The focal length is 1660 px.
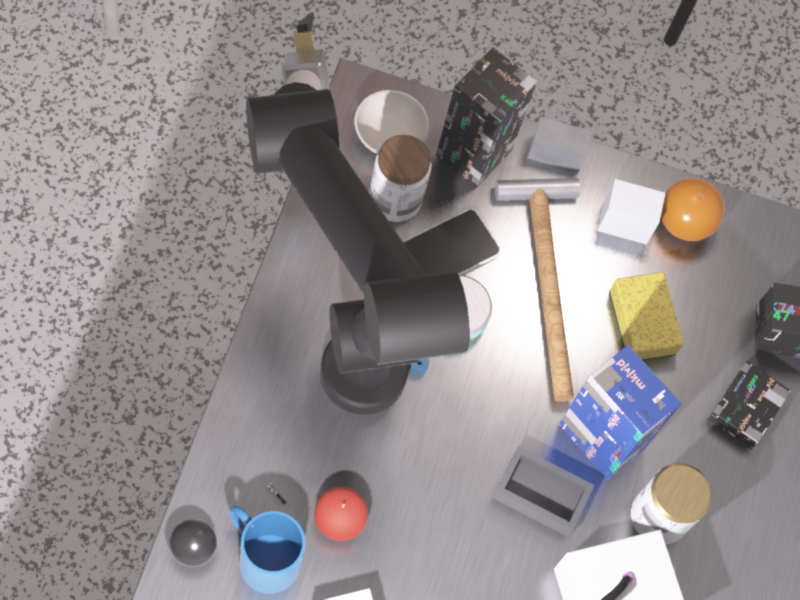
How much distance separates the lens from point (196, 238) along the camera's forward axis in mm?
3105

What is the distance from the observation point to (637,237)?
7.196 ft

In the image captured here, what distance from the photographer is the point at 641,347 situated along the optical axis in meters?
2.10

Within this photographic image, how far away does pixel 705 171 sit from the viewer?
3.28 m

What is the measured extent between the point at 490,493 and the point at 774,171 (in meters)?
1.48

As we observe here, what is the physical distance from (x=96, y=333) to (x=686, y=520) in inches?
55.09

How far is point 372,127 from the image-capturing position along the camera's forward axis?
2.22 metres

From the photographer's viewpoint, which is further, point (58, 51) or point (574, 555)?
point (58, 51)

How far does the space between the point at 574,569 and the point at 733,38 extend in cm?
176.2

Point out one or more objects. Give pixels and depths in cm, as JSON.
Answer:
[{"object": "can", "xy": [672, 502], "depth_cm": 195.5}, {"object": "box", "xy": [618, 411], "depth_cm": 192.1}]

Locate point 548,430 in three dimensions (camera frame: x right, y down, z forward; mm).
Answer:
(187, 164, 2090)

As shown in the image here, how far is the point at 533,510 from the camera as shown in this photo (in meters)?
2.02

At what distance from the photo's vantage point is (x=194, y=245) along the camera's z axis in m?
3.10

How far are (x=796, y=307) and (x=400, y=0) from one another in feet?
4.84

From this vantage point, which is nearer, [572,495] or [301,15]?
[572,495]

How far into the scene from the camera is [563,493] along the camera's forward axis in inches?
80.99

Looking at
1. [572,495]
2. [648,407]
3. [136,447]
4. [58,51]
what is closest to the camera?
[648,407]

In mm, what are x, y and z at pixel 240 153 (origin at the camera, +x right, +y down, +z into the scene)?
(-306, -281, 3183)
